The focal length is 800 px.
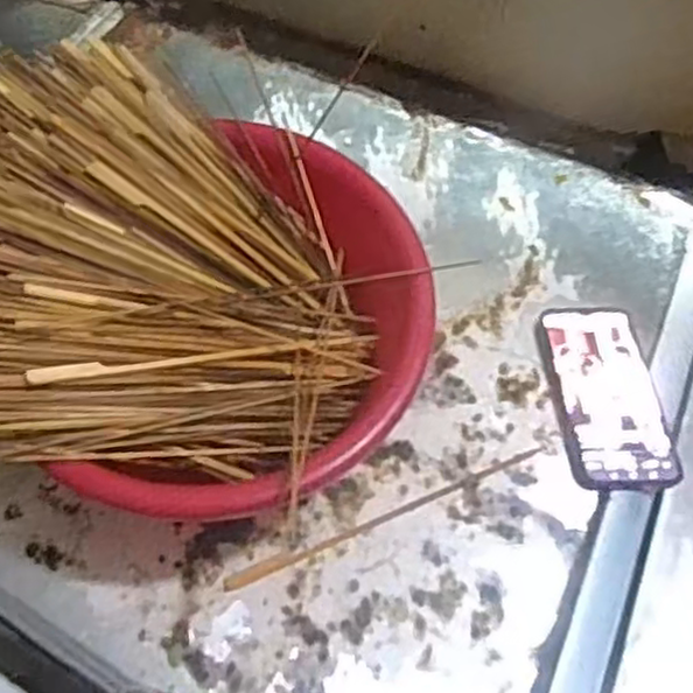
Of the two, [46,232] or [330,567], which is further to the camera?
[330,567]

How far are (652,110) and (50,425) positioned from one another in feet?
2.224

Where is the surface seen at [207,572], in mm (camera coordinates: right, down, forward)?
(-112, 174, 653)

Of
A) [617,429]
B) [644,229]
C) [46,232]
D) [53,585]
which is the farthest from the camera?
[644,229]

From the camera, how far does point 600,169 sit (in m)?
0.888

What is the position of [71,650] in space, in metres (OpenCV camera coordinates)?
(-0.209, 0.227, 0.620)

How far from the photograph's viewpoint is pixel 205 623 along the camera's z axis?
0.635 m

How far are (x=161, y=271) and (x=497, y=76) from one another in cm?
49.6

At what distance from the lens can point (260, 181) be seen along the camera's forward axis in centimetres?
69.9

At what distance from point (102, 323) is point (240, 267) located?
0.139 meters

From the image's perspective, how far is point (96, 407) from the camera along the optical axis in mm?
554

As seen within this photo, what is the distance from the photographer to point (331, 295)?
698 mm

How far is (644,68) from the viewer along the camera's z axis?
83.4cm

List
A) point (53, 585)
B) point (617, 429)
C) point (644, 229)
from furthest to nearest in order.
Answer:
point (644, 229), point (617, 429), point (53, 585)

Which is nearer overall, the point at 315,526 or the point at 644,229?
the point at 315,526

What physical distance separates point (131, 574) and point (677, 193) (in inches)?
25.65

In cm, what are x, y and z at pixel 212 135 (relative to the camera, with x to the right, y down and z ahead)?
(-11.8, -18.6, 68.8)

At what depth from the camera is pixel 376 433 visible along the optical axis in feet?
1.936

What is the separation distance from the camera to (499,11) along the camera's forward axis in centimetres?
85.0

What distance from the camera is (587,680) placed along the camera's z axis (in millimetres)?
665

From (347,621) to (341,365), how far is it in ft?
0.618

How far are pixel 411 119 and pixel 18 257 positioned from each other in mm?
509
